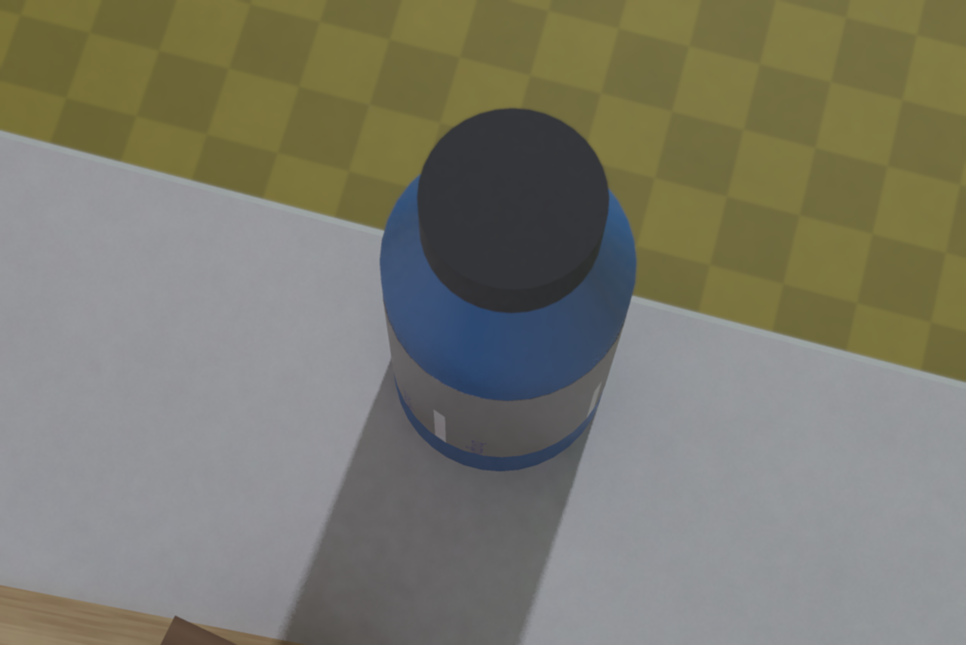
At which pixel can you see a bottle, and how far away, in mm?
(506, 289), 283 mm

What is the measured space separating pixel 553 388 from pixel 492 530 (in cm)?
6.8

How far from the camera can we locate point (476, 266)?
0.932 ft

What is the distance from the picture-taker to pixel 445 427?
356mm

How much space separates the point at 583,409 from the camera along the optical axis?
35.7cm

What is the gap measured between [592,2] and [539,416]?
35.15 inches

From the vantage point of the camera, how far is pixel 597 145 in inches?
46.17

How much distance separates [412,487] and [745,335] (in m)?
0.08

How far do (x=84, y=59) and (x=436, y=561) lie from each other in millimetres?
872

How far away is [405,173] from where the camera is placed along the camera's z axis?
3.825 feet

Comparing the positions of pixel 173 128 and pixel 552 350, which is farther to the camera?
pixel 173 128

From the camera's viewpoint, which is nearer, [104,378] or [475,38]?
[104,378]

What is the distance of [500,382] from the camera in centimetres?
31.2

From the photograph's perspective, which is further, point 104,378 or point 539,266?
point 104,378

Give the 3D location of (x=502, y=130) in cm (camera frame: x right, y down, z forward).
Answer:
(0.3, -3.0, 29.0)

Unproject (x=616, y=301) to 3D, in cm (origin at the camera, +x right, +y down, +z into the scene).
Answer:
(2.3, -0.4, 31.2)

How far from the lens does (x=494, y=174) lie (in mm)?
288

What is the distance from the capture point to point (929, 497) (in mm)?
382
